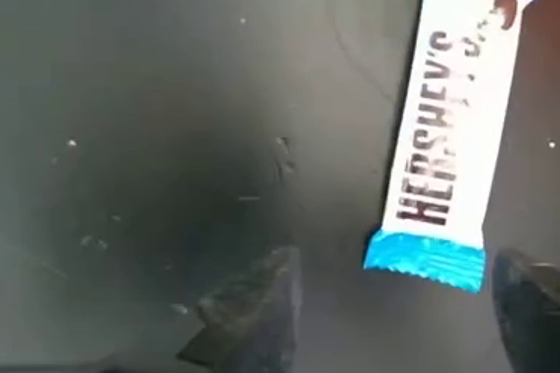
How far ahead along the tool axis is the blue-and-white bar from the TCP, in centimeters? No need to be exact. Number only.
4
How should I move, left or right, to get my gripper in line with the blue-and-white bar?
right
